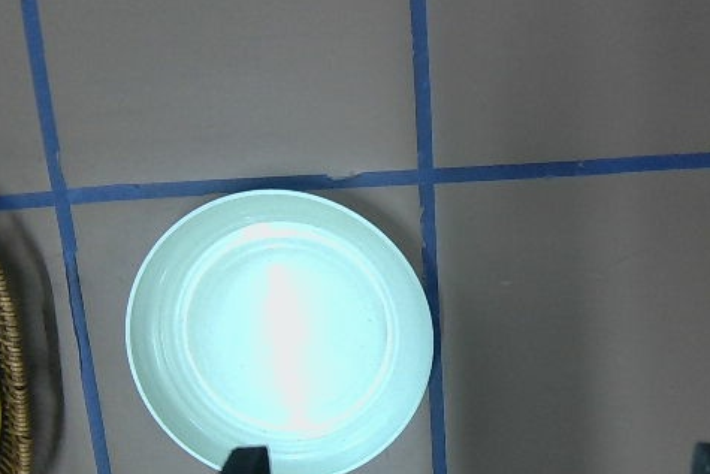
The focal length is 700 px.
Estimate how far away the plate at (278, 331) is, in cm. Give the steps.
True size ≈ 19.7 cm
Opposite edges: (131, 297), (427, 374)
Size in pixels = √((427 - 131)² + (374 - 297)²) = 306 px
Distance = focal length · true size / size in pixels = 700 · 19.7 / 306 = 45.1 cm
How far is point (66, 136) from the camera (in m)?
0.447
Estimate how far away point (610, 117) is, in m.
0.446
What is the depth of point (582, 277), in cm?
46.9
